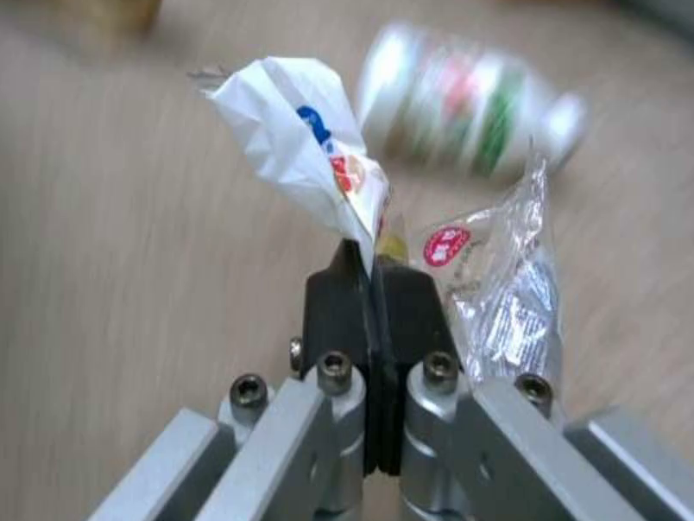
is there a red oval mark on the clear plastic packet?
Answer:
yes, the clear packet has a red oval mark on it.
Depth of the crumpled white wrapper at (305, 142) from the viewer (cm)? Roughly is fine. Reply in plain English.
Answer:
About 13 centimeters.
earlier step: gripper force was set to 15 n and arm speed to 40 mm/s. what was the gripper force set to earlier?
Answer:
the gripper force was set to 15 n.
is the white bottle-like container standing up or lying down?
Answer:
it's lying on its side.
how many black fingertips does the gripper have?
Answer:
the gripper has two black fingertips.
